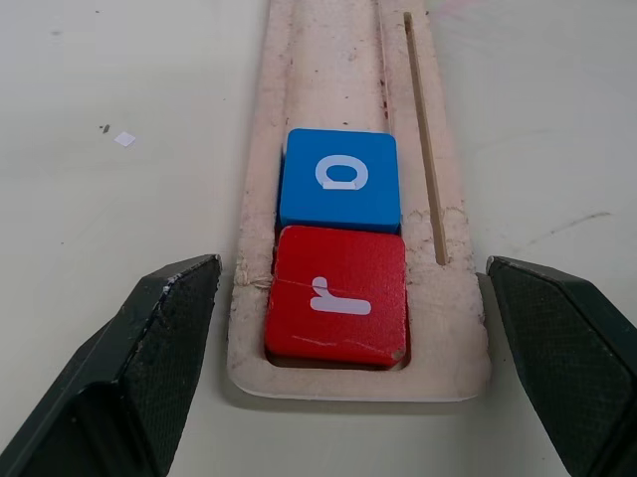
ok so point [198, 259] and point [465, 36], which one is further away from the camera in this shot Point [465, 36]
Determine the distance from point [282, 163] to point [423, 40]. About 2.9 inches
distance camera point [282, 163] About 4.3 inches
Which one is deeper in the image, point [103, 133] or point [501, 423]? Point [103, 133]
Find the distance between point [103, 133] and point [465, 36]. About 5.0 inches
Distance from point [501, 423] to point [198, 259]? About 3.1 inches
